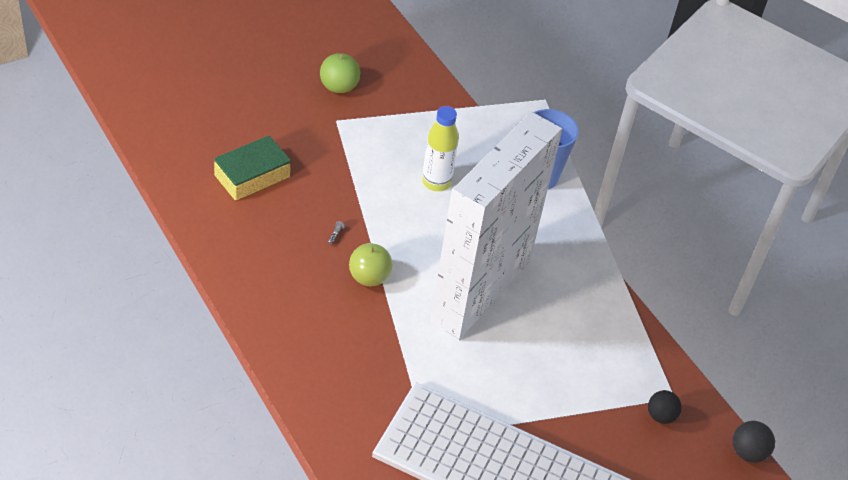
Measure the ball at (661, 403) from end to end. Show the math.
Real span: about 4.4 cm
Endpoints: (653, 395), (676, 418)
Span in the image = sqrt((676 - 653)^2 + (418 - 395)^2) = 33 px
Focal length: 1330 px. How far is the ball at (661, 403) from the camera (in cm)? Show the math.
Depth = focal length * real span / span in the image = 1330 * 4.4 / 33 = 177.3 cm
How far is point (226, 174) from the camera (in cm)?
202.1
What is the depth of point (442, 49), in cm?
354.5
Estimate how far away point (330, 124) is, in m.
2.166
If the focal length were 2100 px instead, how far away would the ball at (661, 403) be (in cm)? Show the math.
Depth = focal length * real span / span in the image = 2100 * 4.4 / 33 = 280.0 cm
